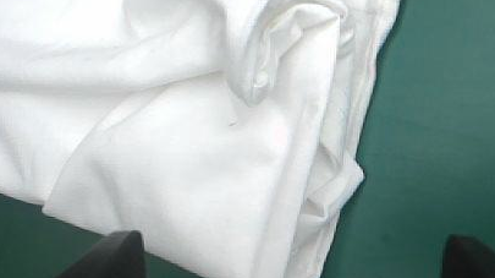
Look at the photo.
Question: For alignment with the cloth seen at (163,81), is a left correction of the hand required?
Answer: Yes.

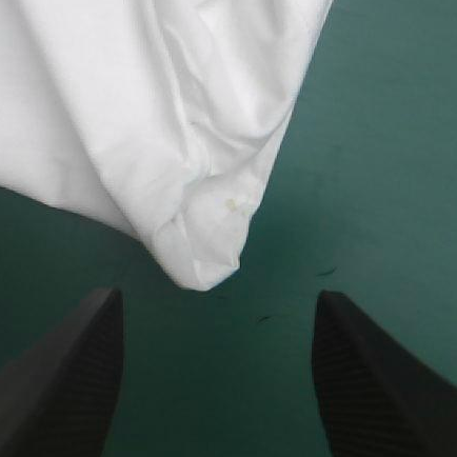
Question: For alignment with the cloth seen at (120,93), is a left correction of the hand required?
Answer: Yes.

